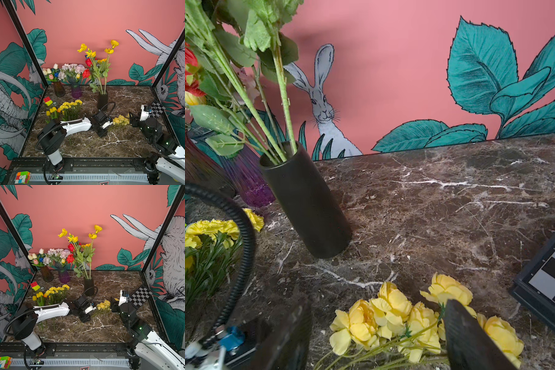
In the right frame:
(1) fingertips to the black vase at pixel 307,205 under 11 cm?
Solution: No.
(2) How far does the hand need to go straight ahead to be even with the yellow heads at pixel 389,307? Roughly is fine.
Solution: Approximately 13 cm.
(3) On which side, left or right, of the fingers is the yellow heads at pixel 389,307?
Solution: Right.
